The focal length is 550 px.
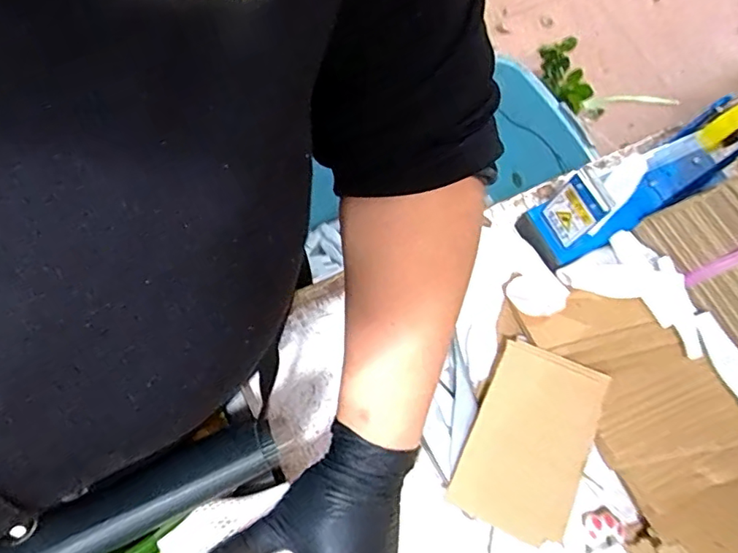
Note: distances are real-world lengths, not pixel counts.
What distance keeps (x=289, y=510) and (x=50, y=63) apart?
0.933 feet

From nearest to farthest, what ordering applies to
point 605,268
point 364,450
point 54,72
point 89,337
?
point 54,72, point 89,337, point 364,450, point 605,268

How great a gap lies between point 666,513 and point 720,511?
41mm

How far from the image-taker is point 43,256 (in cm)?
12.7

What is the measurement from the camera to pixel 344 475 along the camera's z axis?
329mm

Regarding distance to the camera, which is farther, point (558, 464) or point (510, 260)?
point (510, 260)

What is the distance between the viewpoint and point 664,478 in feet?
1.481

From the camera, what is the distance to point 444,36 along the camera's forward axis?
24.0 centimetres

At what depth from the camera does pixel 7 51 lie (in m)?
0.109

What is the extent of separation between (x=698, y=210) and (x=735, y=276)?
6.0 centimetres

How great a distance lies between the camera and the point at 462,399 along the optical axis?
47.6 centimetres

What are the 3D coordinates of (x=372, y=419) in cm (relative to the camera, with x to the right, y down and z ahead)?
(0.2, 8.3, 32.2)

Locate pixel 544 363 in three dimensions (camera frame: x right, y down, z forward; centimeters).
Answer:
(14.5, 7.2, 46.6)

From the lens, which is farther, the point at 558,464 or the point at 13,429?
the point at 558,464

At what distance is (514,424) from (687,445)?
13.8cm

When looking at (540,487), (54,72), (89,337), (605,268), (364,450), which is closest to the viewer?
(54,72)

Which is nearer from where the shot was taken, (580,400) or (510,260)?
(580,400)

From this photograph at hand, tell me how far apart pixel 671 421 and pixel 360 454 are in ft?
0.951

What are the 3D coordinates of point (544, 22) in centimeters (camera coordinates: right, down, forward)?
(64.9, -94.2, 209.0)

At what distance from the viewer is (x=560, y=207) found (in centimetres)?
49.7

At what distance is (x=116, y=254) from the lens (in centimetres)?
13.6

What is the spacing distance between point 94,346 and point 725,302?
19.51 inches

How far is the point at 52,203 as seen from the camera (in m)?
0.124
